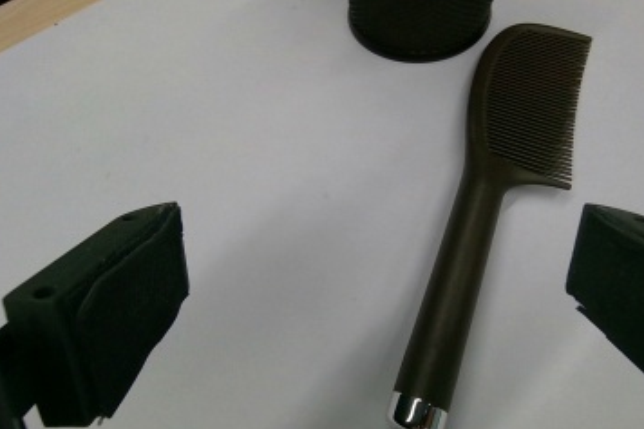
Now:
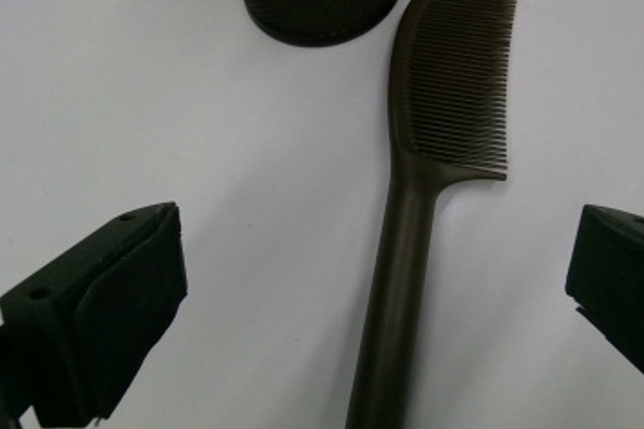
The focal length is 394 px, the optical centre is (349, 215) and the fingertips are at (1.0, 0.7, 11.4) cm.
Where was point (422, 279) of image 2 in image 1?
[482, 271]
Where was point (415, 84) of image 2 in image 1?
[493, 100]
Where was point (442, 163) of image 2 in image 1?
[512, 164]
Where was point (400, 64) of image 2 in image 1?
[481, 83]
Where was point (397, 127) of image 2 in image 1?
[473, 131]
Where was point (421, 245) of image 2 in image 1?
[485, 236]
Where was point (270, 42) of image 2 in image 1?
[367, 54]
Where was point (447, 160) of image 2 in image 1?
[517, 164]
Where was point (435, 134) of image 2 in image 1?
[507, 142]
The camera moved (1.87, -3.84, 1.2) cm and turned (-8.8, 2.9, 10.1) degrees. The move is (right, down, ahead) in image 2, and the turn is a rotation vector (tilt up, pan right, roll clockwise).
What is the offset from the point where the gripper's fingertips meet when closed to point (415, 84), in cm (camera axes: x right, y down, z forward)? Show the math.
In image 1: (493, 100)
Lens distortion: small
With the camera's turn undone = (493, 100) rotated by (8.8, -2.9, -10.1) degrees = (450, 10)
Disparity in y = 10 - 84 = -74 px
Pixels from centre = 10 - 215 = -205 px
Depth = (focal length * move down - pixels from centre * move ahead) / disparity = (394 * (-3.84) - (-205) * 1.2) / (-74) = (-1512.96 - (-246)) / (-74) = -1266.96 / (-74) = 17.1 cm
Right of the camera = (x - centre x) * depth / focal length = (415 - 349) * 17.1 / 394 = 2.9 cm
Down from the camera = (y - centre y) * depth / focal length = (84 - 215) * 17.1 / 394 = -5.7 cm
Offset = (right, down, depth) - fingertips = (2.9, -5.7, 17.1) - (1.0, 0.7, 11.4) = (1.9, -6.4, 5.7) cm
Would the fingertips close on that exact spot? no
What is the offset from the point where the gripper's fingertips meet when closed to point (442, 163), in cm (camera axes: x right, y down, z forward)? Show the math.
In image 1: (512, 164)
Lens distortion: small
With the camera's turn undone = (512, 164) rotated by (8.8, -2.9, -10.1) degrees = (478, 76)
Disparity in y = 76 - 163 = -87 px
Pixels from centre = 76 - 215 = -139 px
Depth = (focal length * move down - pixels from centre * move ahead) / disparity = (394 * (-3.84) - (-139) * 1.2) / (-87) = (-1512.96 - (-166.8)) / (-87) = -1346.16 / (-87) = 15.5 cm
Right of the camera = (x - centre x) * depth / focal length = (442 - 349) * 15.5 / 394 = 3.7 cm
Down from the camera = (y - centre y) * depth / focal length = (163 - 215) * 15.5 / 394 = -2.0 cm
Offset = (right, down, depth) - fingertips = (3.7, -2.0, 15.5) - (1.0, 0.7, 11.4) = (2.7, -2.7, 4.1) cm
Would the fingertips close on that exact spot? no
